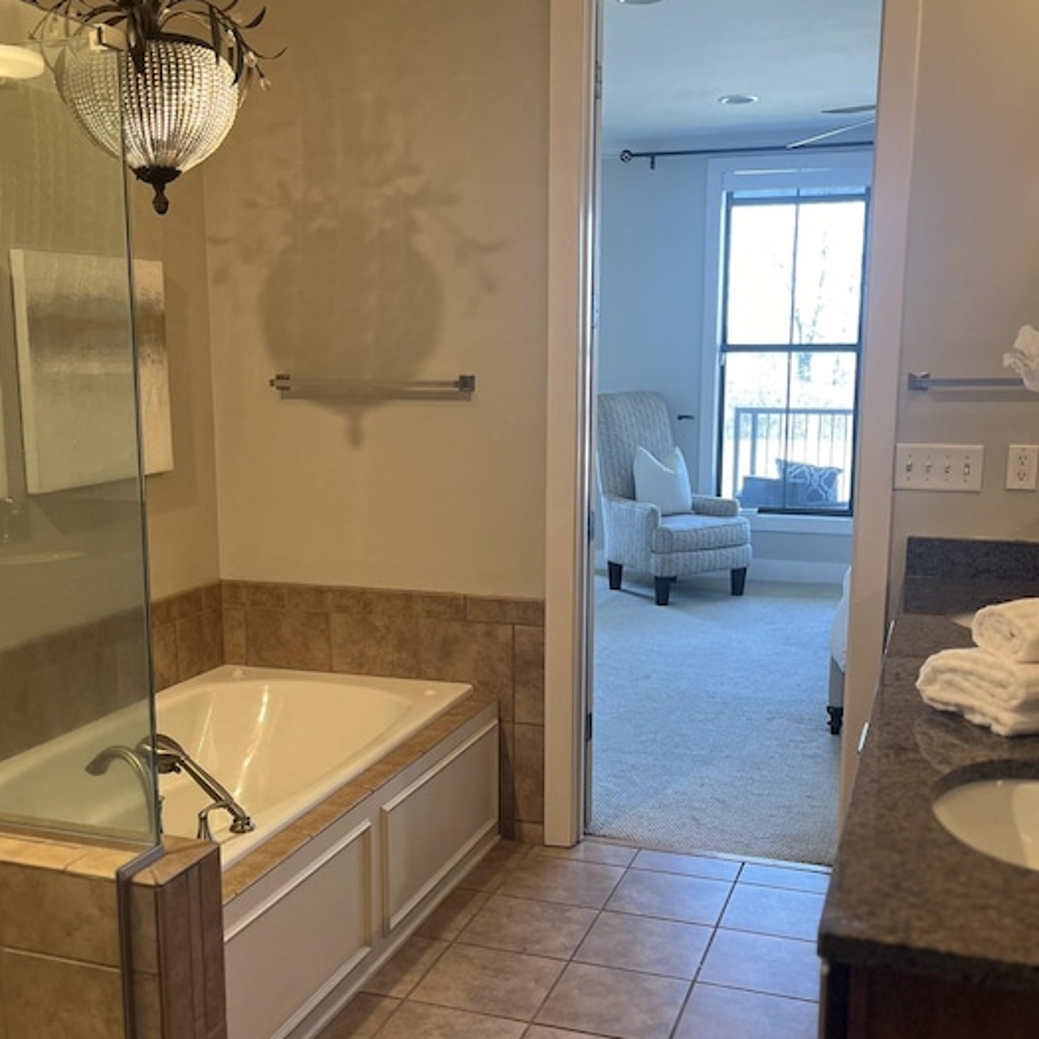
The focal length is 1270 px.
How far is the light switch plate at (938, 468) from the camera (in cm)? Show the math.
Opposite edges: (894, 466), (982, 469)
Real size ~ 21.3 cm
Apparent size = sqrt((982 - 894)**2 + (469 - 466)**2) = 88 px
Distance = focal length * real size / apparent size = 1270 * 21.3 / 88 = 307.4 cm
